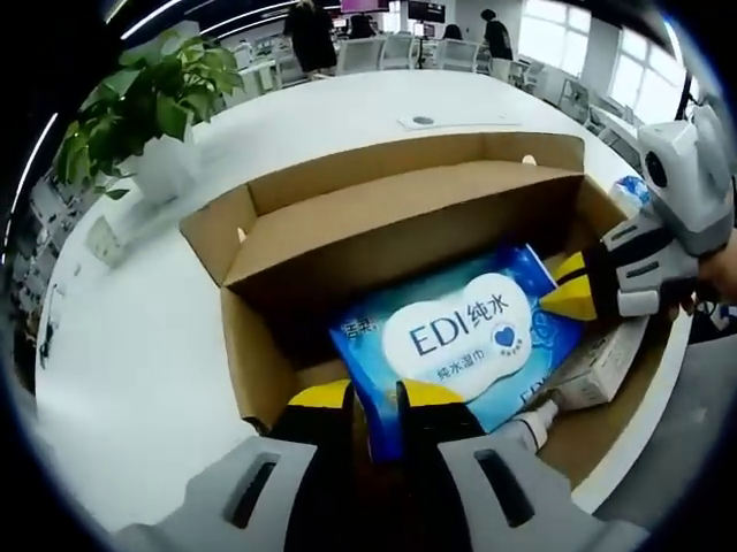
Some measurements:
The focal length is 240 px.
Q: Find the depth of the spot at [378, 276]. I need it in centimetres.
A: It's 14.5 centimetres away.
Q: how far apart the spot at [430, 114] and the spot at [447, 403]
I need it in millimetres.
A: They're about 492 millimetres apart.
